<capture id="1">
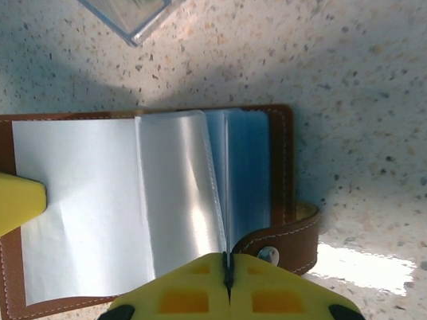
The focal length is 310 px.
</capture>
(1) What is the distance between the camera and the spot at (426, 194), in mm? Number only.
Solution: 114
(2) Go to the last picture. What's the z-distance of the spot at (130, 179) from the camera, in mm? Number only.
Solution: 153
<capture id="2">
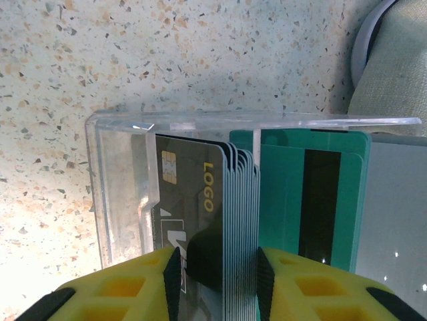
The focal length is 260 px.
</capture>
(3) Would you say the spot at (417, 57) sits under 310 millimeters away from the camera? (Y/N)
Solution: Y
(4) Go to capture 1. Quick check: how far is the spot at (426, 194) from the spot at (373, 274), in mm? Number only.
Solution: 40
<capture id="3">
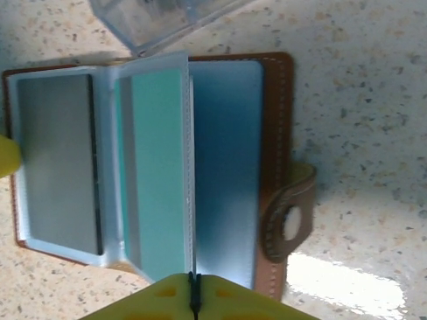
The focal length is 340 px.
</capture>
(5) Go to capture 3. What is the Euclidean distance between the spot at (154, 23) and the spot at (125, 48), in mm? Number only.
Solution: 18
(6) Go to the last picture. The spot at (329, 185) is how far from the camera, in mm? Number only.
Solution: 133
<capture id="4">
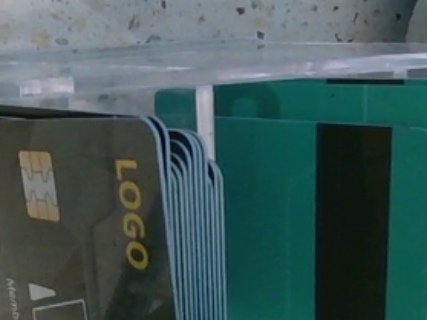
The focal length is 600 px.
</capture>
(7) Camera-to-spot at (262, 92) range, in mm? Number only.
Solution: 110
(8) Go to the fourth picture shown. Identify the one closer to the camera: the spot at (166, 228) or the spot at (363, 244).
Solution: spot at (166, 228)
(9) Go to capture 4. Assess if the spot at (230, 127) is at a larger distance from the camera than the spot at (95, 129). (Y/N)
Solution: Y
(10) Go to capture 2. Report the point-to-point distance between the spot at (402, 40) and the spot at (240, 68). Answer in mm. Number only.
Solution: 88
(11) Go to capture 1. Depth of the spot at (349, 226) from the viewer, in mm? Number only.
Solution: 129
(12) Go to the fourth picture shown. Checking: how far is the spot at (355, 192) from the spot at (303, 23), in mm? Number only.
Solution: 75
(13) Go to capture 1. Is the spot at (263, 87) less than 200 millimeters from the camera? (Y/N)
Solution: Y
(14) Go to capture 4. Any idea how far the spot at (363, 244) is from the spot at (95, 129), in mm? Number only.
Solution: 46
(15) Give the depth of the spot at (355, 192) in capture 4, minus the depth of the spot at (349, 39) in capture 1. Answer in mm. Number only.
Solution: -22
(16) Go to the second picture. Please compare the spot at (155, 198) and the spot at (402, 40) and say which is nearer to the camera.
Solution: spot at (155, 198)
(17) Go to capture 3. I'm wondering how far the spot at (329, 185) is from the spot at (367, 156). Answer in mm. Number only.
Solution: 17
